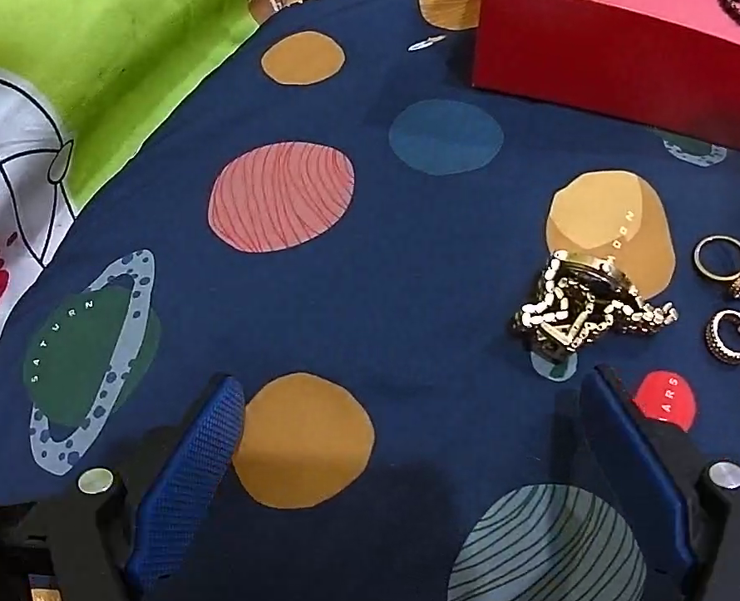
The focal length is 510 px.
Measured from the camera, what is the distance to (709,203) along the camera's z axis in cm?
15.3

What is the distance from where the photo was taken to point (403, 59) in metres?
0.20

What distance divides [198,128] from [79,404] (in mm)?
112

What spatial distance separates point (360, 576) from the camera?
0.10 m

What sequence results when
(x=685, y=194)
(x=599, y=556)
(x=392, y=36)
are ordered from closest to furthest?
(x=599, y=556) < (x=685, y=194) < (x=392, y=36)

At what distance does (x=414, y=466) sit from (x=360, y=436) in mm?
15

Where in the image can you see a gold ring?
(729, 263)

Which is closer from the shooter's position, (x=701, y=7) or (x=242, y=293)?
(x=242, y=293)

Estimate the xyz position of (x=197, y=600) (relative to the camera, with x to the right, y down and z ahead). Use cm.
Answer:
(-4.1, 7.2, 10.1)

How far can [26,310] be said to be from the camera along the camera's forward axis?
14.3 cm

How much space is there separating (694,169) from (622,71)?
0.154 feet

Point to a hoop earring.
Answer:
[729, 335]

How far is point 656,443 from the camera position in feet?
0.27

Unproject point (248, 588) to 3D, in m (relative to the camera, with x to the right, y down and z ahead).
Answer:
(-0.029, 0.068, 0.104)

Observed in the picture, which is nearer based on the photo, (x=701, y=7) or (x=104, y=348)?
(x=104, y=348)

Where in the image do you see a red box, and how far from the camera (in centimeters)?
[657, 66], 15.0 centimeters

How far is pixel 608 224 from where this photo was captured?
14.8cm

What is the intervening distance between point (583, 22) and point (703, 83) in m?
0.05

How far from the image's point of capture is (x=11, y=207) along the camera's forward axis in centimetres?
14.1

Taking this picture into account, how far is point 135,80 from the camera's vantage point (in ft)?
0.57
